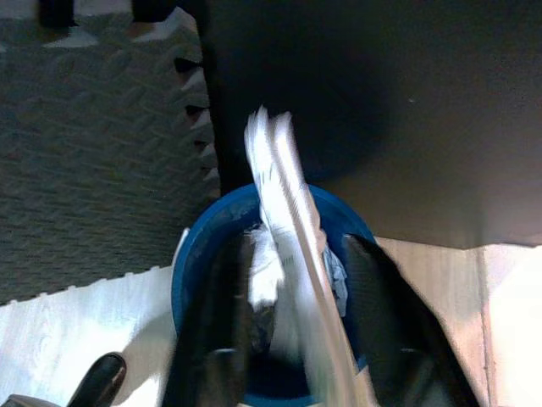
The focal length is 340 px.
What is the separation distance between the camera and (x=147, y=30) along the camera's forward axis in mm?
235

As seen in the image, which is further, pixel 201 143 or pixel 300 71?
pixel 201 143

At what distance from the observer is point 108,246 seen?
21.68 inches

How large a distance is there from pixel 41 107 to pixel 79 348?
22.89 inches

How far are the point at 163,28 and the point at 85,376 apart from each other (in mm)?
650

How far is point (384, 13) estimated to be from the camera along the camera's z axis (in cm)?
22.6

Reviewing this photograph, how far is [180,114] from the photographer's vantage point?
31.6cm

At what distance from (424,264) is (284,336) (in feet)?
1.324

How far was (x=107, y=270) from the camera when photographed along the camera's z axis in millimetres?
644

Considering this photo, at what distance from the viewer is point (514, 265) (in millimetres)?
797

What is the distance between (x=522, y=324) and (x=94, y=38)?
3.123ft

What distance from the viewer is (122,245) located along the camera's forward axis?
561mm

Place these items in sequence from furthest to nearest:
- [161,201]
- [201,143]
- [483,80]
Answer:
[161,201] > [201,143] > [483,80]

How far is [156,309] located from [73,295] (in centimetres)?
17.1

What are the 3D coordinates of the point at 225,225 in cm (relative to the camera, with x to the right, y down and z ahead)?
(-7.3, 4.3, 55.5)

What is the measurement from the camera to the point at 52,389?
0.652 metres

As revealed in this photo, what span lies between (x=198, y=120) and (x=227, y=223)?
0.807 ft

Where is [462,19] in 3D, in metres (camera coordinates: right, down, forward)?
(0.126, -0.118, 0.224)

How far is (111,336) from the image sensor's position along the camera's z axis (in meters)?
0.680

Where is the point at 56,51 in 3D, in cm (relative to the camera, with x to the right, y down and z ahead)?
(-14.1, -9.7, 22.5)

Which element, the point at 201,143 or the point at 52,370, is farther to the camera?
the point at 52,370

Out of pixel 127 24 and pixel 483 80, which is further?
pixel 483 80

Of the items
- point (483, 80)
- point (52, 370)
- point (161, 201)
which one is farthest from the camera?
point (52, 370)
